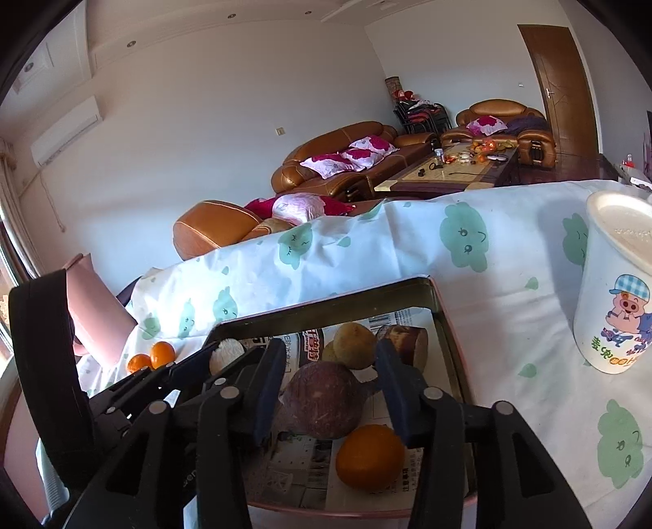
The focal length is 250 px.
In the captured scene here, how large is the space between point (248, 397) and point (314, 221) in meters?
0.252

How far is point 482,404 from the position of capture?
0.120 meters

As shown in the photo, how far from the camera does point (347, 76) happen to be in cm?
282.9

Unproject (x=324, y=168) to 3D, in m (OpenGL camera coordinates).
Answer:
(-0.042, 1.063, -2.218)

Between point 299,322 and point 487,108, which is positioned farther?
point 487,108

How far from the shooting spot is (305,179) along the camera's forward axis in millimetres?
2330

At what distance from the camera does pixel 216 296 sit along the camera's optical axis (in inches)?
12.22

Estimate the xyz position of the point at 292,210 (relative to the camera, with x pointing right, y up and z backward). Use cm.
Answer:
(-19.8, 38.1, -131.4)

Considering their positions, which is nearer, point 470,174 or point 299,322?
point 299,322

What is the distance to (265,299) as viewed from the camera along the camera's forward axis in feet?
0.915

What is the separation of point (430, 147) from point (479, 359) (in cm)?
338.6

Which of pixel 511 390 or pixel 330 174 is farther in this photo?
pixel 330 174

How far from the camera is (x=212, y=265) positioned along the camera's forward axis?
1.081 ft

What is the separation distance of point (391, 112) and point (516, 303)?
14.739 ft

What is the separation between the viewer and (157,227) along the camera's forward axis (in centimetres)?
191.3

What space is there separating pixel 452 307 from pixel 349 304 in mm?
87

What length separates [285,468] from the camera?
5.16 inches
